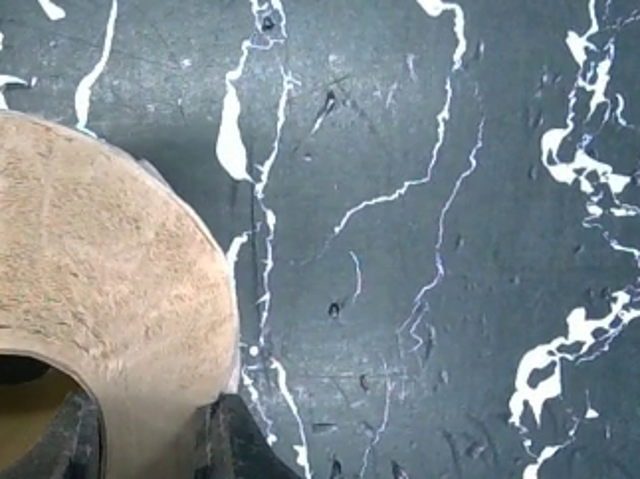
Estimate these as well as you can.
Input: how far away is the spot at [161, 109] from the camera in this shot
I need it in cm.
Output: Estimated at 22.7 cm.
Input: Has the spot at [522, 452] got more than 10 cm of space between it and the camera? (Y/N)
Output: Y.
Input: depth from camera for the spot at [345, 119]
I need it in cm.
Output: Its depth is about 23.8 cm.
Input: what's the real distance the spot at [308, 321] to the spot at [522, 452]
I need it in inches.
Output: Roughly 3.4 in in a straight line.
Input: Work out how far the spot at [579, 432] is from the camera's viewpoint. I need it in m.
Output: That's 0.267 m.
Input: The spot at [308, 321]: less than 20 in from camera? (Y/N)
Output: Y.
